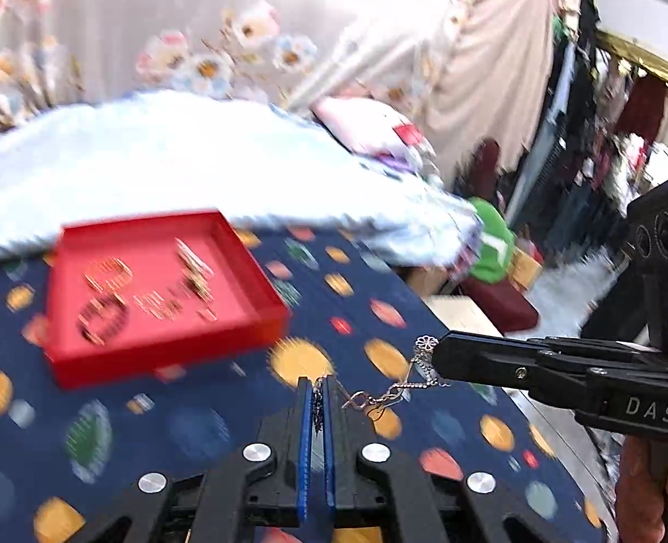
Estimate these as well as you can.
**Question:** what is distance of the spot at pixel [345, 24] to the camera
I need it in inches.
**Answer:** 41.5 in

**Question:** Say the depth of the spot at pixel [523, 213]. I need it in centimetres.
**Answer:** 226.9 cm

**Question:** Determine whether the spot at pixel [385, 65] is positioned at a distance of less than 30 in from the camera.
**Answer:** No

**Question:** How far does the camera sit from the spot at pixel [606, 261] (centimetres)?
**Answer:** 505.7 cm

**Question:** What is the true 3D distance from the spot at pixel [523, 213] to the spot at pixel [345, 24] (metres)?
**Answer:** 1.903 m

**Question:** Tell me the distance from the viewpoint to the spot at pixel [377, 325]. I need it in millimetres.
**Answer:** 444 mm

